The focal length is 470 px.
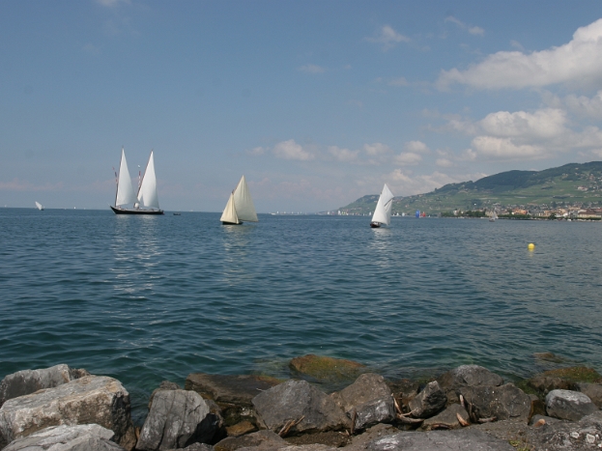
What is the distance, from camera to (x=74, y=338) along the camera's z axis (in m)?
14.2

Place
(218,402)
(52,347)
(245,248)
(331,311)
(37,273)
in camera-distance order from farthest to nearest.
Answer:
(245,248)
(37,273)
(331,311)
(52,347)
(218,402)

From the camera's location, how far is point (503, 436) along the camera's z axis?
7.78 m

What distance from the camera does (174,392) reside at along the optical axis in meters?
8.43

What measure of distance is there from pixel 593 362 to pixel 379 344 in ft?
20.3

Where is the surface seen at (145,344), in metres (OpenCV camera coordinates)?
(-4.61, 3.53, 13.84)

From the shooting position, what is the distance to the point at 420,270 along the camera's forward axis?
33323 millimetres

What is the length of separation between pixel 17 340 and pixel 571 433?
14054 mm

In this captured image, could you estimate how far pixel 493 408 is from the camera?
9332mm

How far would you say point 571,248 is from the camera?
57015 mm

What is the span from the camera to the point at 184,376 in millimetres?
11618

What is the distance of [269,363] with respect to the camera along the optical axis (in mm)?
12619

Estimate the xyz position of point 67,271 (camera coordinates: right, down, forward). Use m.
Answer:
(-13.72, 2.73, 27.33)

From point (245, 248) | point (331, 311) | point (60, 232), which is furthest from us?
point (60, 232)

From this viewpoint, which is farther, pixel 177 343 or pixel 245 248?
pixel 245 248

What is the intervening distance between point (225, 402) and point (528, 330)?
12.1 m

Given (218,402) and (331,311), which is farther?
(331,311)

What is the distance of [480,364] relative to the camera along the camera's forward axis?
43.2ft

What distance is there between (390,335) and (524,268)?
78.9 feet

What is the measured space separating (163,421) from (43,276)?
20833 millimetres

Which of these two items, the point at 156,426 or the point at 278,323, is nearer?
the point at 156,426

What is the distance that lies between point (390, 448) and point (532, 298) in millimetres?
19123

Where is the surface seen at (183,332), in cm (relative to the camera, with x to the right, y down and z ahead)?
(-385, 351, 1527)
